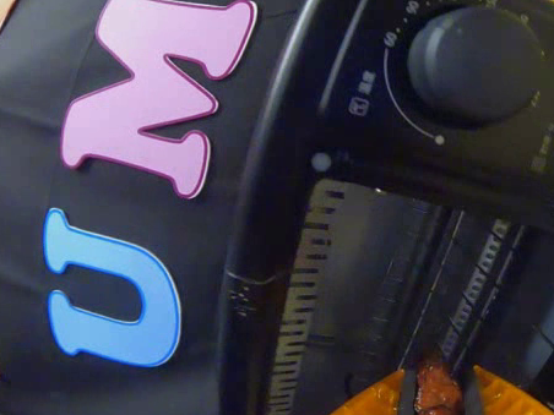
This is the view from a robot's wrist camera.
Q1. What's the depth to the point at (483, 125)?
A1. 9.0 cm

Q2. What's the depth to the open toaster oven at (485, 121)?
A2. 8.7 cm

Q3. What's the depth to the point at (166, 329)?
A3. 70.6 cm

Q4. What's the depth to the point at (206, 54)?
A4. 61.6 cm

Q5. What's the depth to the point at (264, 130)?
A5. 9.7 cm

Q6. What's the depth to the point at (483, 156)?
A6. 9.6 cm

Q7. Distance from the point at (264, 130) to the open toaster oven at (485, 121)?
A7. 5.5 cm

